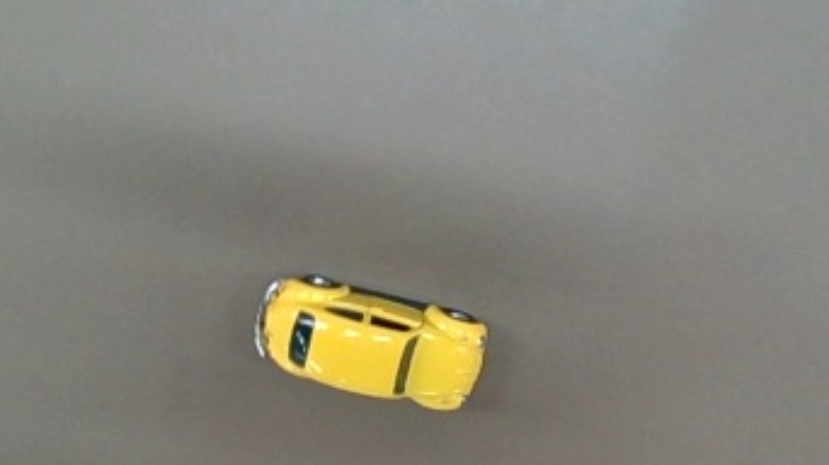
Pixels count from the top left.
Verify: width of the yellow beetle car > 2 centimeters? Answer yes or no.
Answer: yes
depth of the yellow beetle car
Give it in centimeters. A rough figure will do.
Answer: about 43 centimeters
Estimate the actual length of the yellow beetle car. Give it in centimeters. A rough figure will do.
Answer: about 11 centimeters
